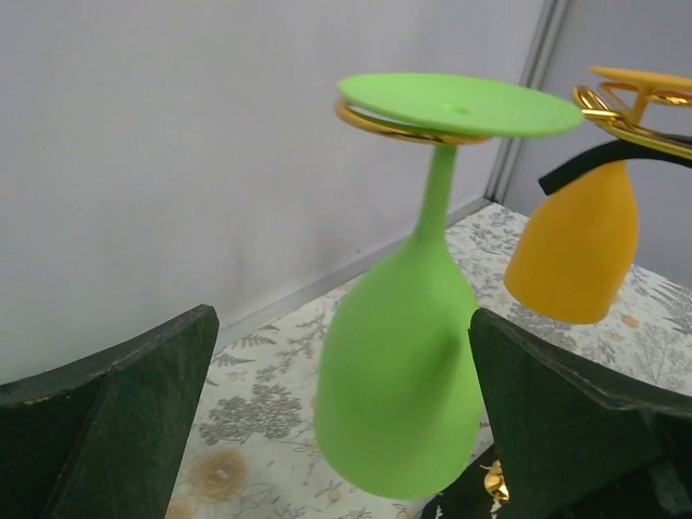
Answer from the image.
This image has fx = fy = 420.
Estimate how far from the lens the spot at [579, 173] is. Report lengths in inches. The camera is 8.1 inches from the spot at [579, 173].
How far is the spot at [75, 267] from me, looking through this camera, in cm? Around 30.7 centimeters.
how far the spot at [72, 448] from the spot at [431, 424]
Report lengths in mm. Just about 124 millimeters.
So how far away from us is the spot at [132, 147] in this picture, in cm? The spot at [132, 147] sits about 29.6 centimeters away.
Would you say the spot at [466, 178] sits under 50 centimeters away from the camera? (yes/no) no
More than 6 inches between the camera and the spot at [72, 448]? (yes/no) no
